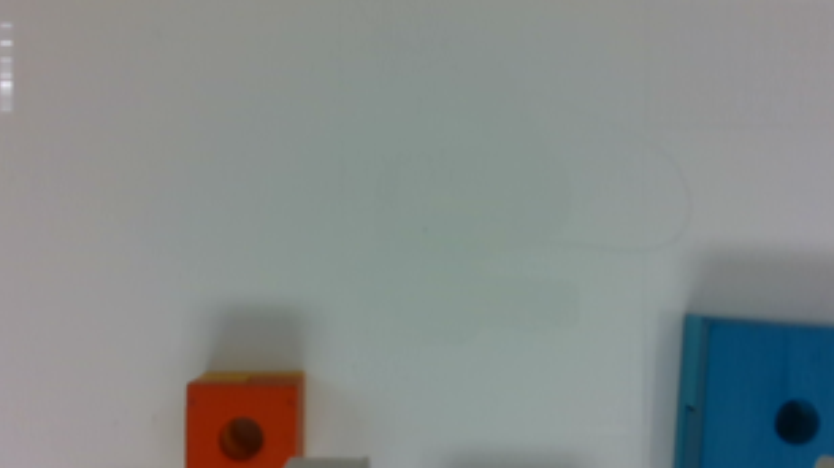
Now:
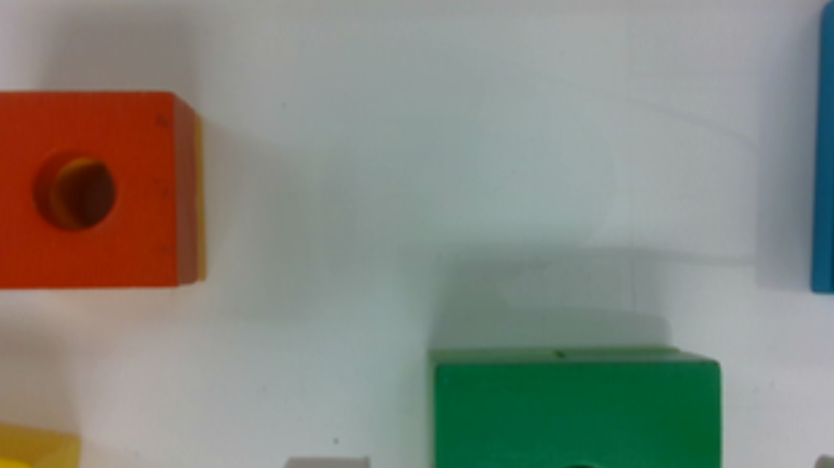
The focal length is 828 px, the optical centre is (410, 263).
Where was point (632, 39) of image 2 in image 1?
[565, 332]
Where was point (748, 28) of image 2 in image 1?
[636, 327]
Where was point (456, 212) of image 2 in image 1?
[455, 433]
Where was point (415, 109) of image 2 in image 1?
[432, 371]
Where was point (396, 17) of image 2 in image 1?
[423, 316]
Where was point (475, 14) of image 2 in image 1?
[470, 315]
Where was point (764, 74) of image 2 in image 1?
[646, 355]
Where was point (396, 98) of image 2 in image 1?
[421, 364]
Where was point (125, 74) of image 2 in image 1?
[261, 347]
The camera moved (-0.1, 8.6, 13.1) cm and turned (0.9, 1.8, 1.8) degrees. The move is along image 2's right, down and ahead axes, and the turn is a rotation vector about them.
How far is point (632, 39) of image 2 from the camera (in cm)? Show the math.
In image 1: (565, 332)
Lens distortion: small
With the camera's turn undone = (565, 332) rotated by (-0.9, -1.8, -1.8) degrees = (541, 340)
Disparity in y = 340 - 39 = 301 px
Pixels from centre = 340 - 263 = 77 px
Depth = (focal length * move down - pixels from centre * move ahead) / disparity = (828 * 8.6 - 77 * 13.1) / 301 = (7120.8 - 1008.7) / 301 = 6112.1 / 301 = 20.3 cm
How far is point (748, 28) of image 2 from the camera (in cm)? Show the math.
In image 1: (636, 327)
Lens distortion: small
With the camera's turn undone = (636, 327) rotated by (-0.9, -1.8, -1.8) degrees = (611, 333)
Disparity in y = 333 - 28 = 305 px
Pixels from centre = 333 - 263 = 70 px
Depth = (focal length * move down - pixels from centre * move ahead) / disparity = (828 * 8.6 - 70 * 13.1) / 305 = (7120.8 - 917) / 305 = 6203.8 / 305 = 20.3 cm
